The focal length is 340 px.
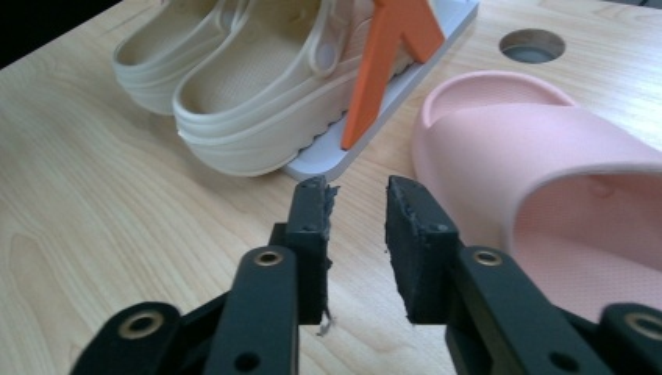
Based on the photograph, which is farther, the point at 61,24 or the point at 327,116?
the point at 61,24

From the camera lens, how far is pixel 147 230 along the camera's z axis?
0.246 m

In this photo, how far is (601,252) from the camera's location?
0.177m

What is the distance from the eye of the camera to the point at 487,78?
214mm

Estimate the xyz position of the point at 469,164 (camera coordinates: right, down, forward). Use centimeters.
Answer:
(6.4, -1.0, 15.6)

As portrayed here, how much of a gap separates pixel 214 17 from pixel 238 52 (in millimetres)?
45

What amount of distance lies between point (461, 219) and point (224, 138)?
0.467ft

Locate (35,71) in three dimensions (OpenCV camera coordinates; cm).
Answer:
(-38.0, -14.9, 43.4)

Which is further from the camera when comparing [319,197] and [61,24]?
[61,24]

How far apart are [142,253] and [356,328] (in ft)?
0.515

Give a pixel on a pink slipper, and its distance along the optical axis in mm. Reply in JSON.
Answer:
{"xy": [547, 180], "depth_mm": 121}

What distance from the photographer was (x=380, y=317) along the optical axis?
0.180m

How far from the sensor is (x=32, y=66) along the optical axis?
0.443 meters

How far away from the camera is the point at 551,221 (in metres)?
0.186

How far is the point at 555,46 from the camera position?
0.289 metres

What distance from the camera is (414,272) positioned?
81 millimetres

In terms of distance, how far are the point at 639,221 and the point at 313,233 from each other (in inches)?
7.32

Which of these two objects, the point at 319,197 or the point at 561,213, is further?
the point at 561,213
